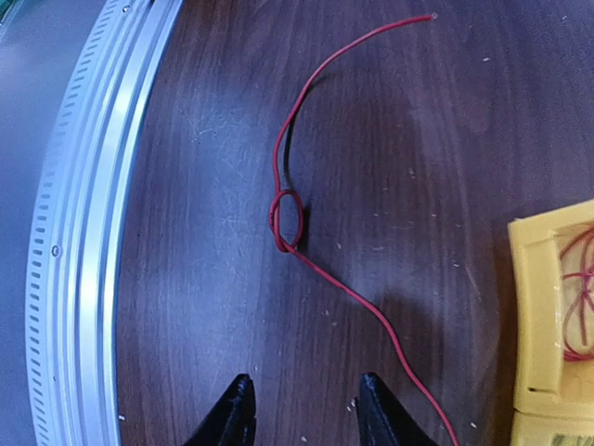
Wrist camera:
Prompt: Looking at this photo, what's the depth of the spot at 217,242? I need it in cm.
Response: It's about 20.9 centimetres away.

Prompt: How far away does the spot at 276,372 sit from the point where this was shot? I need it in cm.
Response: Looks like 18.9 centimetres.

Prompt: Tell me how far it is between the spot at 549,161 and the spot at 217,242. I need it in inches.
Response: I'd say 10.1 inches.

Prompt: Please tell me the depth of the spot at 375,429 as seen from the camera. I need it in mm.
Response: About 64 millimetres.

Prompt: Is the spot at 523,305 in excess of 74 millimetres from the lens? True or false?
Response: true

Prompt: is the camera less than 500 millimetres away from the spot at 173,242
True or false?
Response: true

